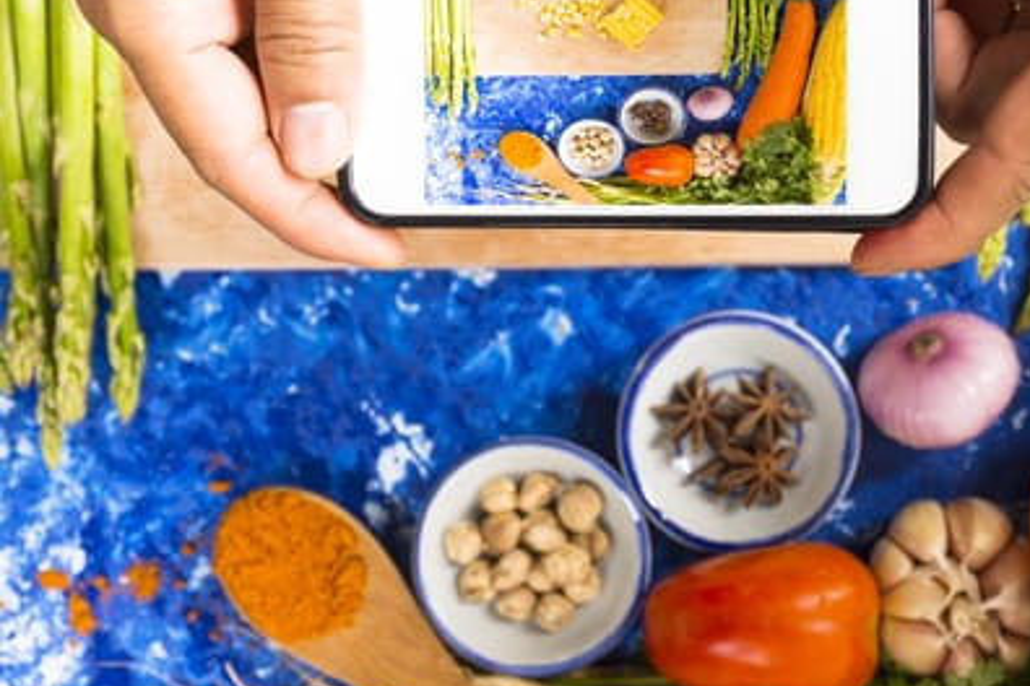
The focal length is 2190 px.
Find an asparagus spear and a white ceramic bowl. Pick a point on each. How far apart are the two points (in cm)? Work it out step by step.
Asparagus spear: at (118, 235), depth ≈ 60.8 cm
White ceramic bowl: at (721, 367), depth ≈ 63.9 cm
Gap across the image ≈ 17.2 cm
Depth gap = 63.9 - 60.8 = 3.1 cm
Total distance = √(gap across the image² + depth gap²) = √(17.2² + 3.1²) = 17.5 cm
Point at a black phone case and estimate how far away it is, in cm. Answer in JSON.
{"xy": [667, 214], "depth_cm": 51.5}
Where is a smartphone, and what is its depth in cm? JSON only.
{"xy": [641, 81], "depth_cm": 52.0}
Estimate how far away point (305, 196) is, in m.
0.516
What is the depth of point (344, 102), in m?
0.493
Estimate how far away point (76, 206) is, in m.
0.602
